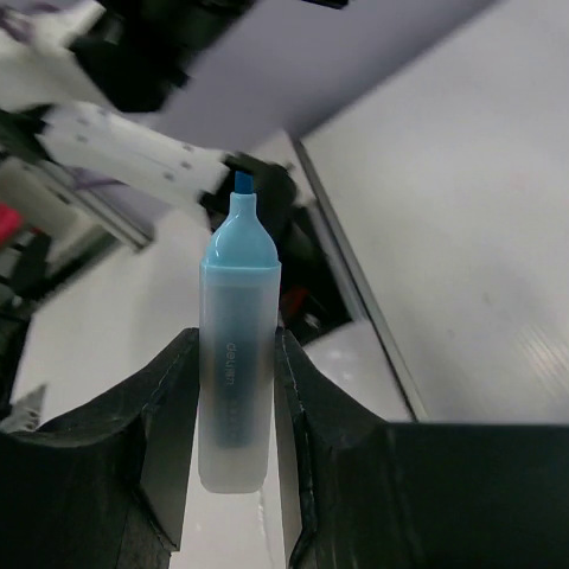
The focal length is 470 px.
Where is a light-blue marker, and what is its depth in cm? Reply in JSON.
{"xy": [240, 272], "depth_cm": 12.9}
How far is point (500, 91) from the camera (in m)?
0.500
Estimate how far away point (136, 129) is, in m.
0.456
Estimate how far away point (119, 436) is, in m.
0.066
